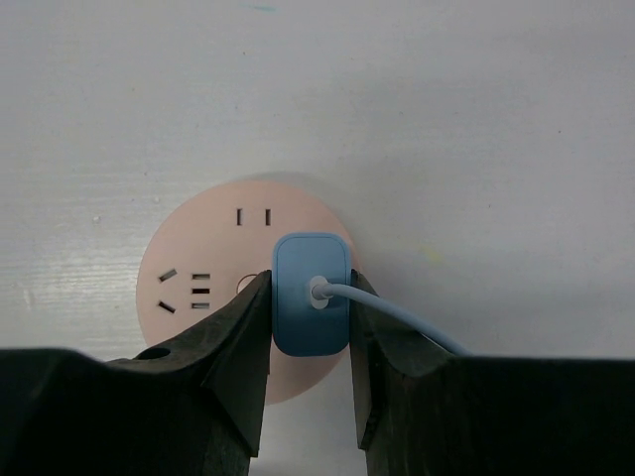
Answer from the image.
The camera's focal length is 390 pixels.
- Who's farther from the camera here, the spot at x=423, y=19 or the spot at x=55, y=327?
1) the spot at x=423, y=19
2) the spot at x=55, y=327
- 1
- What's the length of the vector from the spot at x=423, y=19 to the spot at x=55, y=327?
1) 24.1 centimetres
2) 43.4 centimetres
- 1
- If I'm looking through this camera, how far away is the spot at x=382, y=236?
1) 39.3 centimetres
2) 27.8 centimetres
3) 13.8 centimetres
4) 19.6 centimetres
- 4
- how far between the spot at x=507, y=112 and the spot at x=382, y=236
1) 16.9 centimetres
2) 9.9 centimetres
- 2
- From where the camera sits, does the spot at x=574, y=245 lie nearer than the spot at x=295, y=206?
1) Yes
2) No
- 2
- How far away does the spot at x=507, y=112 sit from the point where this was shot?
1) 12.1 centimetres
2) 21.2 centimetres
- 2
